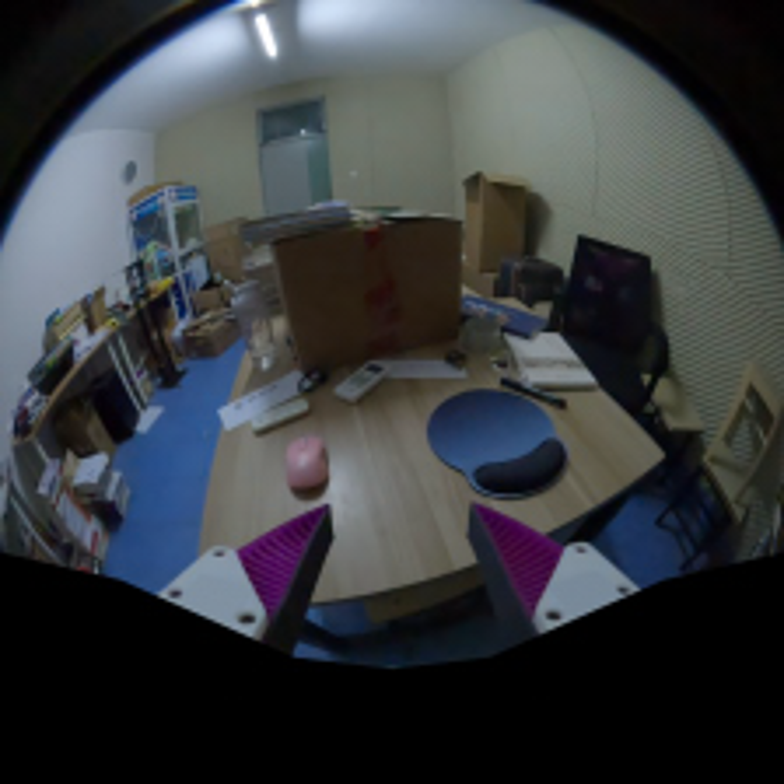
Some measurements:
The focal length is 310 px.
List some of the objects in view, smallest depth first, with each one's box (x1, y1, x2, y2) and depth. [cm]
pink computer mouse: [287, 438, 329, 490], 44.0 cm
blue mouse pad: [427, 388, 567, 497], 47.3 cm
white remote control: [252, 396, 308, 434], 56.8 cm
white paper sheet: [217, 371, 301, 430], 59.8 cm
cardboard box: [276, 217, 462, 371], 61.6 cm
white remote control: [332, 364, 388, 402], 61.8 cm
clear plastic bottle: [231, 280, 276, 371], 63.6 cm
open notebook: [504, 332, 598, 388], 64.3 cm
white paper sheet: [378, 360, 466, 378], 68.1 cm
black office chair: [546, 234, 668, 427], 123.4 cm
cardboard box: [462, 172, 528, 273], 188.5 cm
cardboard box: [462, 262, 497, 298], 230.5 cm
cardboard box: [186, 318, 242, 357], 237.0 cm
cardboard box: [203, 217, 248, 284], 268.4 cm
cardboard box: [192, 287, 228, 315], 275.5 cm

